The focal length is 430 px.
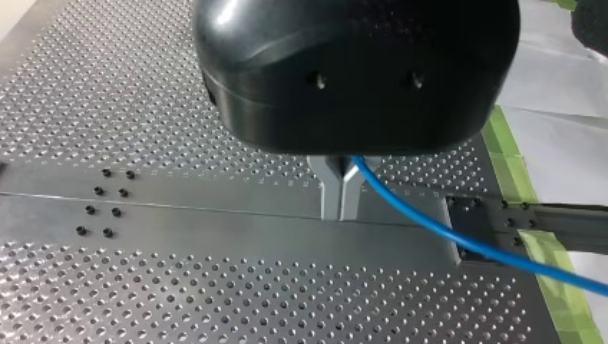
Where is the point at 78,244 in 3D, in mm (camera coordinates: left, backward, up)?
(260, -494, -66)

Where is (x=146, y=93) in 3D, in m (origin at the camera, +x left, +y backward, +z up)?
(0.249, -0.672, 0.141)

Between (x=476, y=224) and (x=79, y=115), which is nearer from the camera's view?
(x=476, y=224)

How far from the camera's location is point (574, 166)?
661 millimetres

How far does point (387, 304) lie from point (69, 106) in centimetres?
52.4

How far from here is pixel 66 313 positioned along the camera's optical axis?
446mm

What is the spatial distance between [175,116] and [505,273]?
49.5 cm

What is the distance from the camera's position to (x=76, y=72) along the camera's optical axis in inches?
27.07

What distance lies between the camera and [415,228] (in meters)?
0.556

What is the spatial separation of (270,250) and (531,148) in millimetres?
444

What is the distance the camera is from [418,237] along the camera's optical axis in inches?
21.58

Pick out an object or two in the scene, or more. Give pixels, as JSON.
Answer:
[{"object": "cable", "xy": [458, 240]}]

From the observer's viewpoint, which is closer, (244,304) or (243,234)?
(244,304)

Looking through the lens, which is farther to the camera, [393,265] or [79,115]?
[79,115]

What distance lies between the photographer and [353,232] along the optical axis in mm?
541

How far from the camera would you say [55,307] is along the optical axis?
1.461ft

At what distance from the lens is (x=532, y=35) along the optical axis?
930 millimetres

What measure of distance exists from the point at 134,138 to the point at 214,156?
11.6 cm
